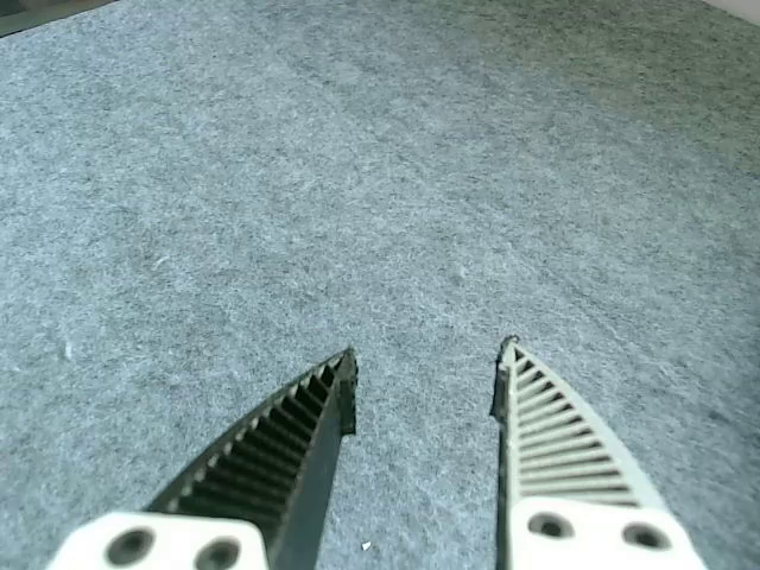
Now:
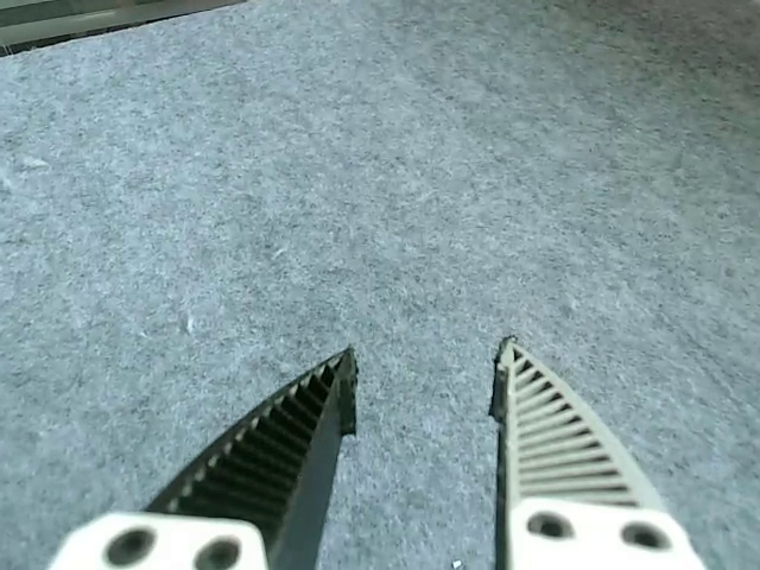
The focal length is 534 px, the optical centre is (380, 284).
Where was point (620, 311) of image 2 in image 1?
[507, 272]
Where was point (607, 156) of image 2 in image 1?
[484, 123]
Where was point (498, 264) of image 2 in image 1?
[386, 242]
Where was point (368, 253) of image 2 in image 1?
[254, 250]
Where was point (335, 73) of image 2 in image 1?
[206, 69]
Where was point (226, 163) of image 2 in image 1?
[95, 176]
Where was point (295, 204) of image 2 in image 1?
[174, 210]
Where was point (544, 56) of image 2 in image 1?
[417, 31]
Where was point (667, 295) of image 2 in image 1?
[550, 250]
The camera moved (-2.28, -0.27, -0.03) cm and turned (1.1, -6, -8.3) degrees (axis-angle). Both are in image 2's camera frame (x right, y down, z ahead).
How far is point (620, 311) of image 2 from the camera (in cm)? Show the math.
In image 1: (507, 272)
Lens distortion: small
Without the rotation = (507, 272) rotated by (-1.1, 6, 8.3) degrees = (567, 305)
Shift in x = 567 - 620 = -53 px
Pixels from centre = 567 - 380 = 187 px
Depth = (focal length × move right - pixels from centre × move ahead) / shift = (534 × (-2.28) - 187 × (-0.03)) / (-53) = (-1217.52 - (-5.61)) / (-53) = -1211.91 / (-53) = 22.9 cm
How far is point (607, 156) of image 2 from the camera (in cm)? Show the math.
In image 1: (484, 123)
Lens distortion: small
Without the rotation = (484, 123) rotated by (-1.1, 6, 8.3) degrees = (565, 151)
Shift in x = 565 - 607 = -42 px
Pixels from centre = 565 - 380 = 185 px
Depth = (focal length × move right - pixels from centre × move ahead) / shift = (534 × (-2.28) - 185 × (-0.03)) / (-42) = (-1217.52 - (-5.55)) / (-42) = -1211.97 / (-42) = 28.9 cm
